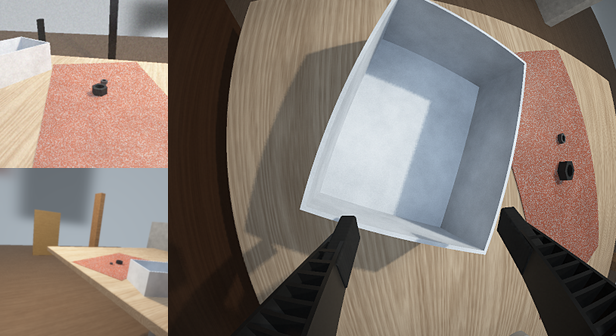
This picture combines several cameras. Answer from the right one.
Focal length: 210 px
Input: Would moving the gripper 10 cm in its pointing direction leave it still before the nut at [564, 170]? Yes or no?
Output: yes
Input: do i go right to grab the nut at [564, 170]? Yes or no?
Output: yes
